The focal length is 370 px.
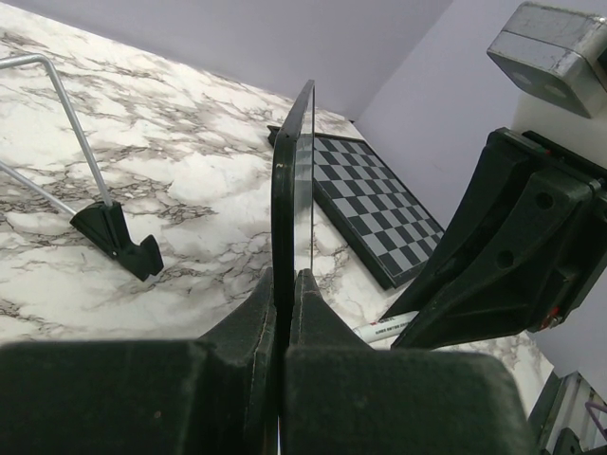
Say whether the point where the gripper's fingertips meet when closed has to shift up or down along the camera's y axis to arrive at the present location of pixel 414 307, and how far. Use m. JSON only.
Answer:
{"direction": "down", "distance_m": 0.024}

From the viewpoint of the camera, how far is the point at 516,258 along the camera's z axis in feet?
0.571

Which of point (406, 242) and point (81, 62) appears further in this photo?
point (406, 242)

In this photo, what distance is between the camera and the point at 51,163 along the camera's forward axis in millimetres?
322

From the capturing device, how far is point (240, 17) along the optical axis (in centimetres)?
60.8

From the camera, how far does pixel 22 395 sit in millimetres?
31

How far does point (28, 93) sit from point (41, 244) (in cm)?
18.8

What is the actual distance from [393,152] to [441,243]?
2.485 feet

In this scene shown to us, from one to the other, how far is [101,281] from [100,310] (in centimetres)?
2.5

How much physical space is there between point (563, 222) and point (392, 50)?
0.803 m

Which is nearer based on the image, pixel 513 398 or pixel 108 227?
pixel 513 398

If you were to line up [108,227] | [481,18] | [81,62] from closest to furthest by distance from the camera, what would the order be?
1. [108,227]
2. [81,62]
3. [481,18]

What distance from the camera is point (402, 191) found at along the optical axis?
0.760 meters

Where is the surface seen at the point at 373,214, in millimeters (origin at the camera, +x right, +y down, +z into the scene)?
(107, -27, 593)

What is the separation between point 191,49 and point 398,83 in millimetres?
517

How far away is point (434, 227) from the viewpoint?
0.727m

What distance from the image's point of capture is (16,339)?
0.729 feet

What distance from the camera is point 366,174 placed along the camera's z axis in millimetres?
694

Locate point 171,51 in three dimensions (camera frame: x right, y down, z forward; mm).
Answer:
(-217, -290, 592)

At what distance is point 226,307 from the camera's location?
331 millimetres

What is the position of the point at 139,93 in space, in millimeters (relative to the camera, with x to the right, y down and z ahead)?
(-214, -178, 474)

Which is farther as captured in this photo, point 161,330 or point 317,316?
point 161,330

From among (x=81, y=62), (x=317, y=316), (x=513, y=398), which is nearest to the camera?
(x=513, y=398)

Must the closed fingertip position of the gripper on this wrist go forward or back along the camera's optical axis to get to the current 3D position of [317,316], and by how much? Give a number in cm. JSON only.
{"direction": "back", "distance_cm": 5.5}

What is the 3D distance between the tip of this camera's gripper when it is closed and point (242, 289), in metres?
0.217

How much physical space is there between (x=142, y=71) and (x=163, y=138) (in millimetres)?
147

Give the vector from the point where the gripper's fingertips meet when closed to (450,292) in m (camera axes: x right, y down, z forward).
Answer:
(0.082, 0.013, 0.045)
